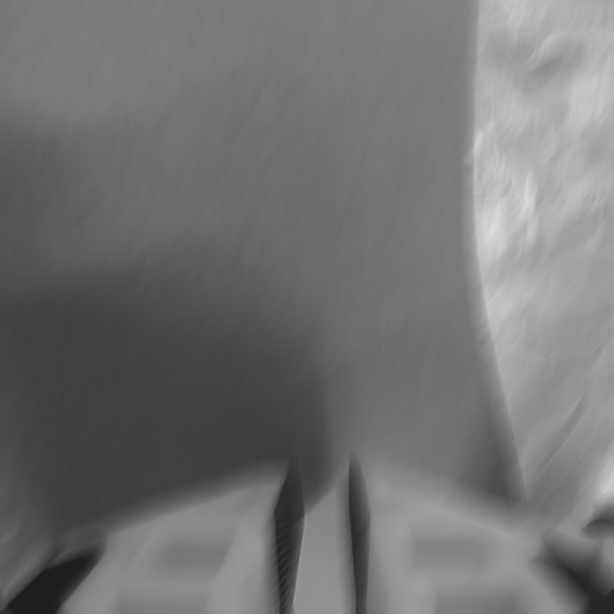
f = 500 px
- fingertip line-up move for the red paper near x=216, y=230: 16mm left, then 49mm up
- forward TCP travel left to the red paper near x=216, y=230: 6mm
